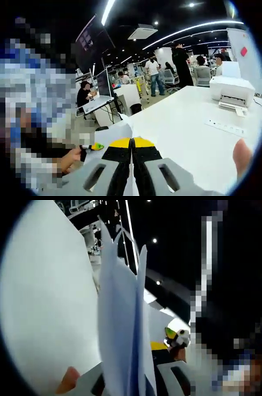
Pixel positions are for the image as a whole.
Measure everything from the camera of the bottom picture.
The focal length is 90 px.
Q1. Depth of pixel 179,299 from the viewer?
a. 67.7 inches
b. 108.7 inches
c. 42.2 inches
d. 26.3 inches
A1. b.

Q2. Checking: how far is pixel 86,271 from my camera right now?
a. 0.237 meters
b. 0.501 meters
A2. b.

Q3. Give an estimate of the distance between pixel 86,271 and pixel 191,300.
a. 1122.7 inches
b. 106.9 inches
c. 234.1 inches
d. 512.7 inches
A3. b.

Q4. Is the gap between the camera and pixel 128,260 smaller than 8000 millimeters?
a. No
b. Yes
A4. b.

